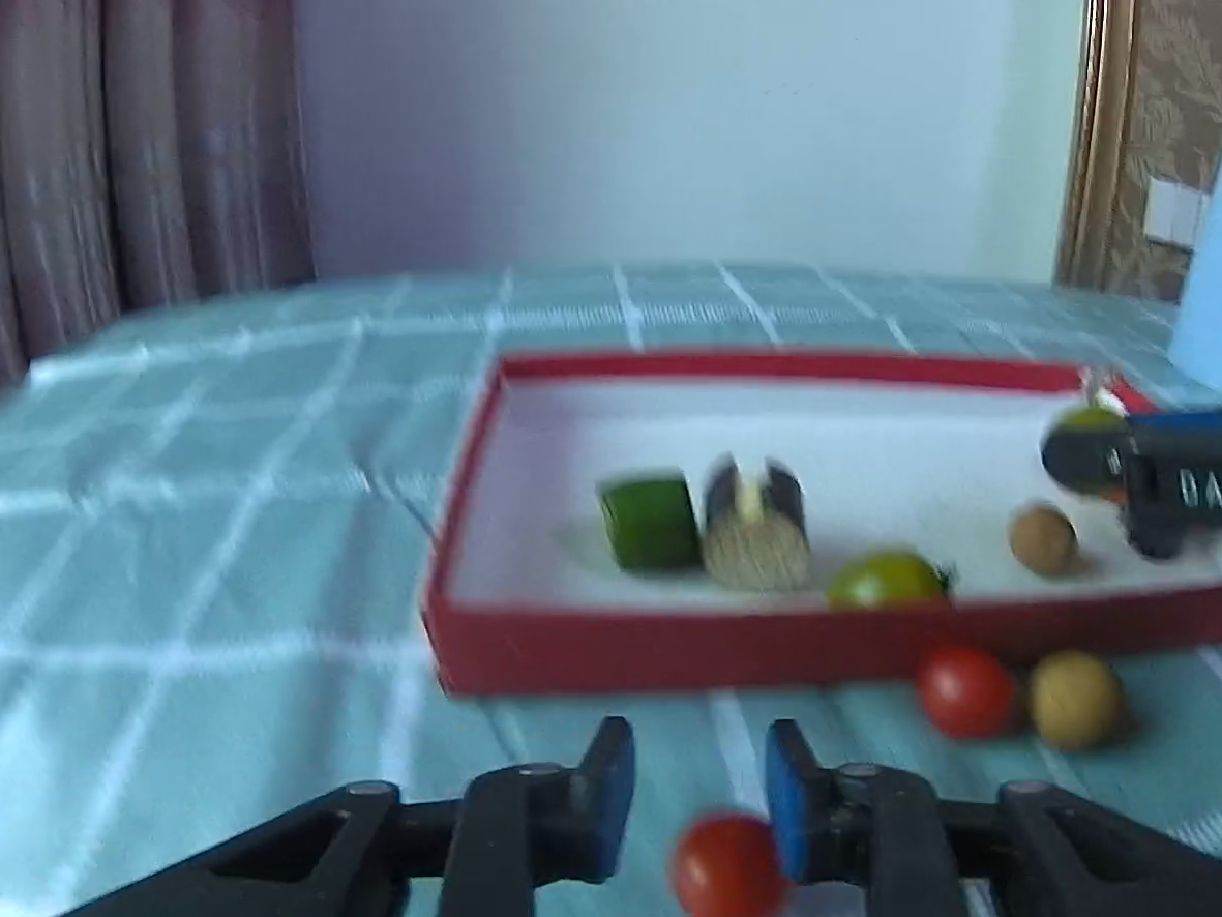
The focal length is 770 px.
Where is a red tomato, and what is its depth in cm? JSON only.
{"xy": [964, 693], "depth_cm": 19.7}
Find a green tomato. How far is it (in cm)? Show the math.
Pixel: (884, 577)
Endpoints: (831, 582), (945, 573)
Span in the image = √((945 - 831)² + (582 - 573)²) = 114 px
Real span ≈ 3.4 cm
Distance from the camera = focal length · real span / span in the image = 770 · 3.4 / 114 = 23.0 cm
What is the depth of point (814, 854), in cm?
9.6
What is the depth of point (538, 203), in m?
1.097
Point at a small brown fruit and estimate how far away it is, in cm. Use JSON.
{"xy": [1079, 703], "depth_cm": 19.0}
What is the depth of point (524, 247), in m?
1.137
